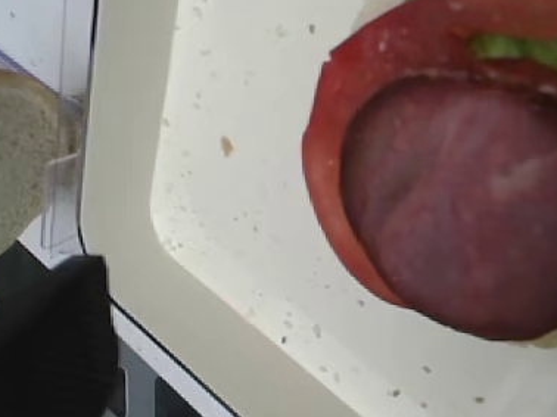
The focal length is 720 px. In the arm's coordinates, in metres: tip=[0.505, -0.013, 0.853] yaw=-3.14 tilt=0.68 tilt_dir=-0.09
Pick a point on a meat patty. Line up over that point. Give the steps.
Meat patty: pixel (476, 202)
Where the gripper would land: (463, 238)
Gap right in the picture ≈ 0.002 m
Gap up in the picture ≈ 0.008 m
Picture right, in the arm's axes = (cos(yaw), sin(yaw)) = (cos(-3.14), sin(-3.14)) = (-1.000, -0.002)
Picture up, in the arm's axes = (-sin(yaw), cos(yaw)) = (0.002, -1.000)
Move = gap right · picture right + gap up · picture up = 0.002 · (-1.000, -0.002) + 0.008 · (0.002, -1.000) = (-0.002, -0.008) m
Goal = tip + move = (0.505, -0.013) + (-0.002, -0.008) = (0.503, -0.021) m
Length of the move = √((-0.002)² + (-0.008)²) = 0.008 m
Lined up before the move (within 0.02 m)? 0.008 < 0.02, so yes
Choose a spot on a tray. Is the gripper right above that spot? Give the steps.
Tray: pixel (239, 5)
Where the gripper would land: (463, 238)
Gap right in the picture ≈ -0.100 m
Gap up in the picture ≈ 0.031 m
Picture right, in the arm's axes = (cos(yaw), sin(yaw)) = (cos(-3.14), sin(-3.14)) = (-1.000, -0.002)
Picture up, in the arm's axes = (-sin(yaw), cos(yaw)) = (0.002, -1.000)
Move = gap right · picture right + gap up · picture up = -0.100 · (-1.000, -0.002) + 0.031 · (0.002, -1.000) = (0.100, -0.031) m
Goal = tip + move = (0.505, -0.013) + (0.100, -0.031) = (0.605, -0.044) m
Length of the move = √(0.100² + (-0.031)²) = 0.105 m
Lined up (within 0.02 m)? 0.105 ≥ 0.02, so no
